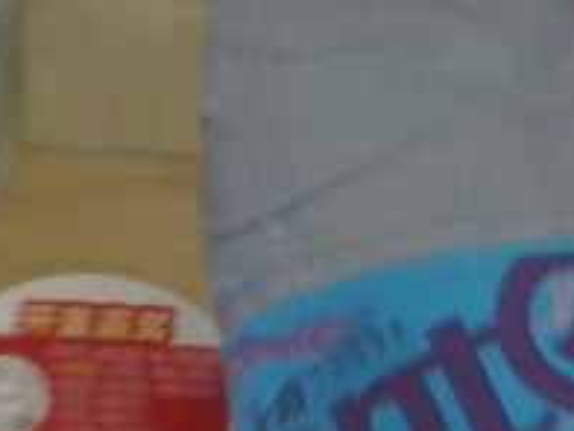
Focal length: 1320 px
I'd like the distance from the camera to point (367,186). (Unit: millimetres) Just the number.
169
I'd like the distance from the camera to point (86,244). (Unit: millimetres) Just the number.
221
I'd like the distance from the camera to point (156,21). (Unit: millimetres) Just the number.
243
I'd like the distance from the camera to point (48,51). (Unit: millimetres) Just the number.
247
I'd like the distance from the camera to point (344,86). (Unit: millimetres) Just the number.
177
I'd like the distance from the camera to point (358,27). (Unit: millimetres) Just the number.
181
